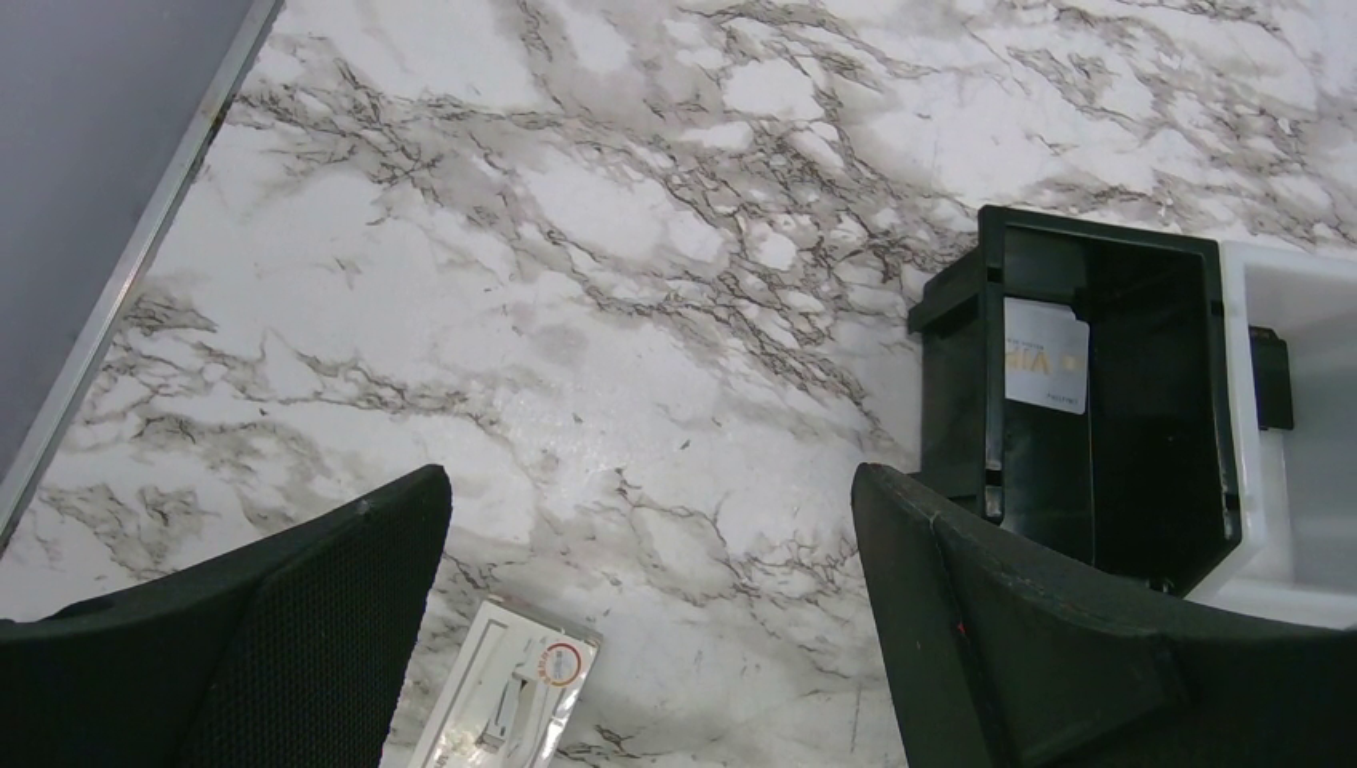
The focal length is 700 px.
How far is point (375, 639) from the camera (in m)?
0.111
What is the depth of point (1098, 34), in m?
0.437
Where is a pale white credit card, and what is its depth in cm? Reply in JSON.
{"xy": [1044, 328], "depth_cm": 38.5}
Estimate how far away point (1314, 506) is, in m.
0.371
